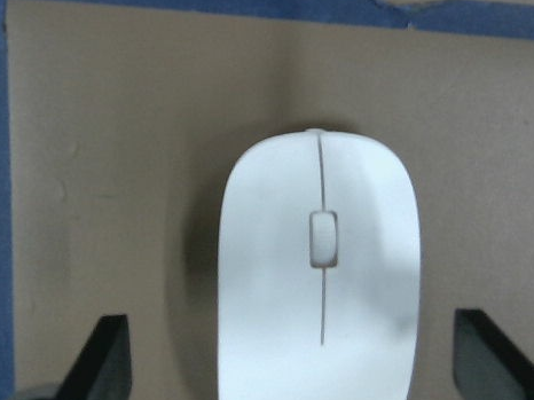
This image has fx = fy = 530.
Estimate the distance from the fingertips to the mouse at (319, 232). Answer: 35 mm
